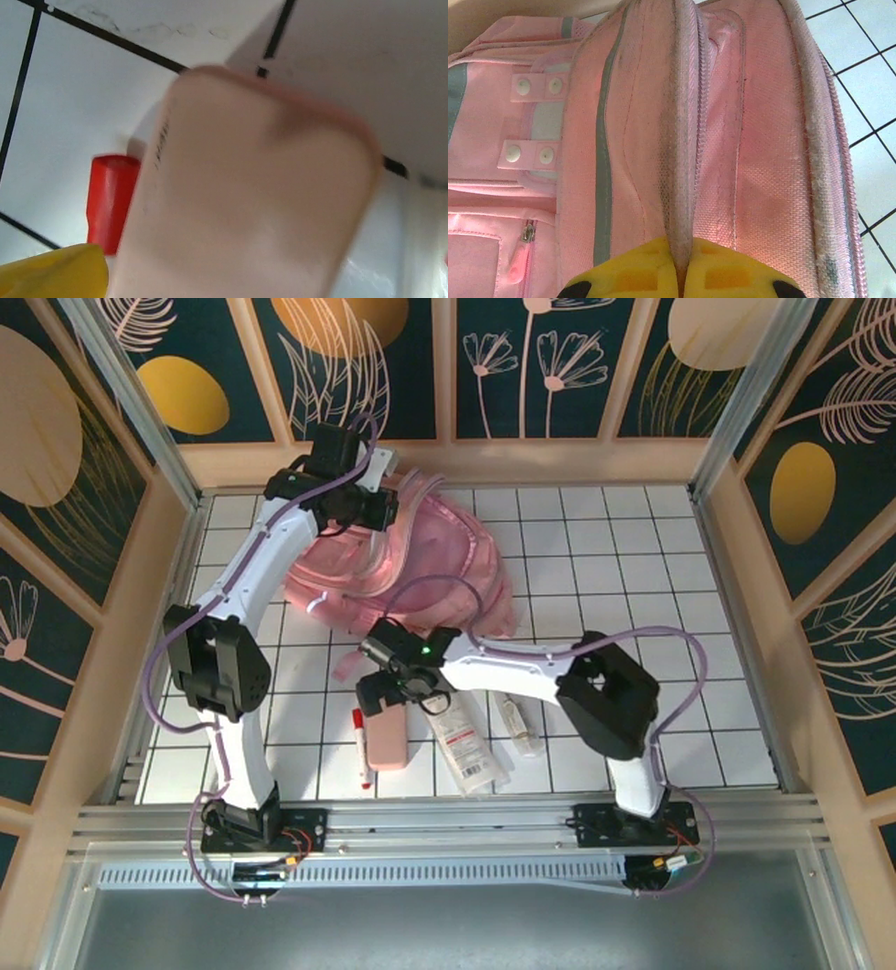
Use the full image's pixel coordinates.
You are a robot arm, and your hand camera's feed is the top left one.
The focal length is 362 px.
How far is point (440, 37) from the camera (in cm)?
11.6
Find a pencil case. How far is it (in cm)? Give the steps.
Pixel: (247, 216)
Edges: (134, 195), (342, 260)
Apparent span = √((342 − 134)² + (260 − 195)²) = 218 px
Physical span ≈ 6.7 cm
Distance from the camera = focal length × physical span ÷ apparent span = 362 × 6.7 ÷ 218 = 11.1 cm
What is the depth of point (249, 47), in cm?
13.1
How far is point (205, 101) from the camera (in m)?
0.10
